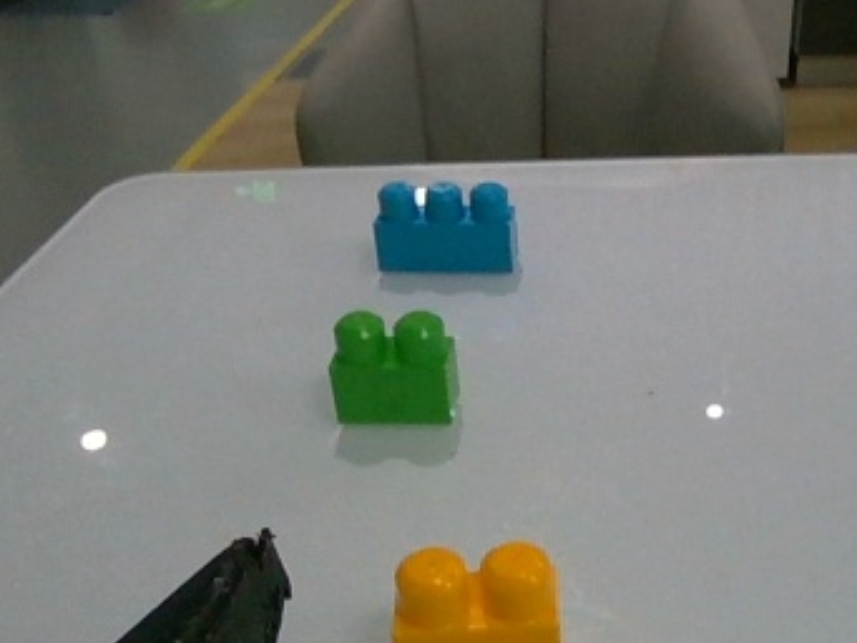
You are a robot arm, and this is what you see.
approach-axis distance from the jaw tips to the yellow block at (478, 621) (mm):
189
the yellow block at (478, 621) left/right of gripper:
left
